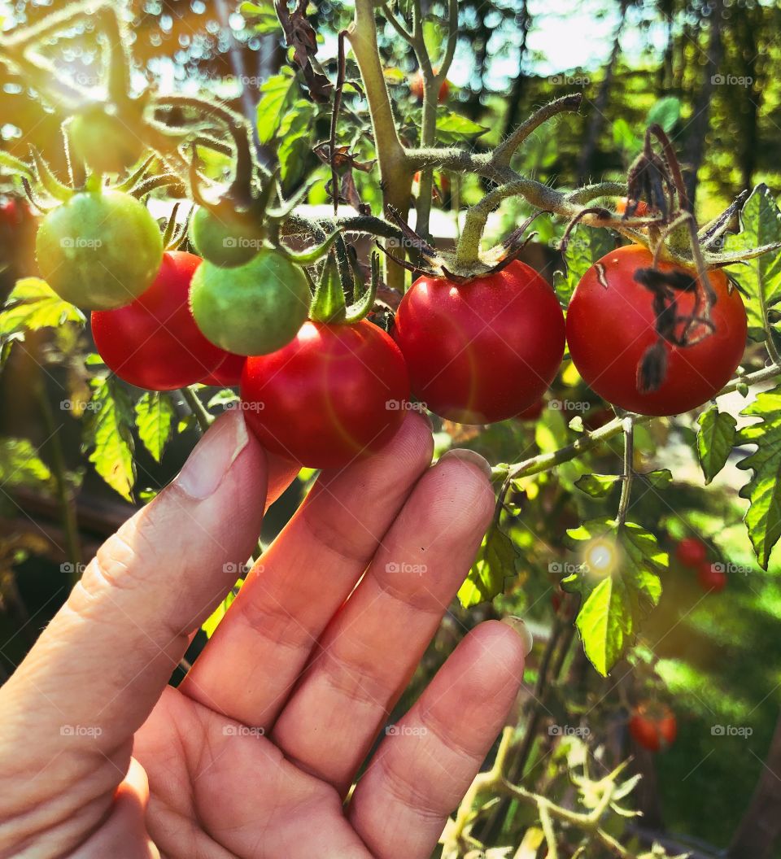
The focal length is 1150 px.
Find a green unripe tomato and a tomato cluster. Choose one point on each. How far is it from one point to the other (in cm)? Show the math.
Green unripe tomato: pixel (98, 249), depth ~ 20.2 cm
Tomato cluster: pixel (361, 363), depth ~ 23.0 cm
Gap in the image plane ~ 4.9 cm
Depth gap = 23.0 - 20.2 = 2.8 cm
Total distance = sqrt(gap in the image plane**2 + depth gap**2) = sqrt(4.9**2 + 2.8**2) = 5.6 cm
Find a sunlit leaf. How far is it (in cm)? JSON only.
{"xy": [490, 569], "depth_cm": 29.9}
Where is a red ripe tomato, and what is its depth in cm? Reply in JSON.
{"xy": [632, 333], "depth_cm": 23.0}
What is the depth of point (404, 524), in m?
0.29
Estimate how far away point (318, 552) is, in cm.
31.5
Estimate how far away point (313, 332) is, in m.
0.23
